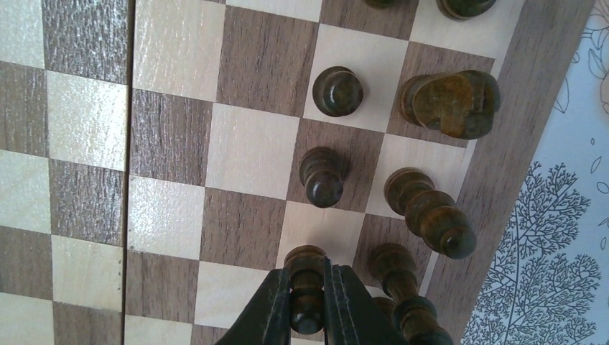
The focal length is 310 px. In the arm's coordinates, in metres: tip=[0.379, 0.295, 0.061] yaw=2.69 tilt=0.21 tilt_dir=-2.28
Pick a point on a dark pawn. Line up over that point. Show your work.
Dark pawn: pixel (322, 165)
Where the gripper would land: (312, 284)
Error right in the image ≈ 0.005 m
Error up in the image ≈ 0.036 m
Image right, in the arm's axes = (cos(yaw), sin(yaw)) = (cos(2.69), sin(2.69)) = (-0.900, 0.436)
Image up, in the arm's axes = (-sin(yaw), cos(yaw)) = (-0.436, -0.900)
Move = error right · image right + error up · image up = 0.005 · (-0.900, 0.436) + 0.036 · (-0.436, -0.900) = (-0.020, -0.030) m
Goal = tip + move = (0.379, 0.295) + (-0.020, -0.030) = (0.359, 0.265) m
Distance to move = √((-0.020)² + (-0.030)²) = 0.036 m
Already lined up (within 0.02 m)? 0.036 ≥ 0.02, so no
